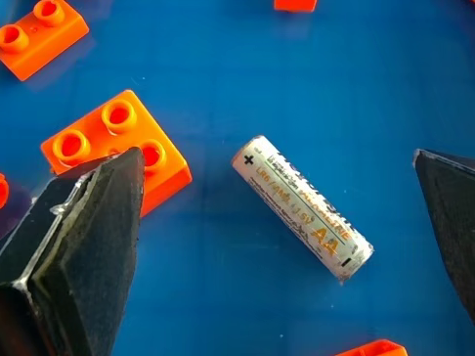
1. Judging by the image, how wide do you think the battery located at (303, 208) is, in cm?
1.4 centimetres
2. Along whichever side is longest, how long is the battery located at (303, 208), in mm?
49 millimetres
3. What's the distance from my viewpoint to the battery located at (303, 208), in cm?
11.5 centimetres
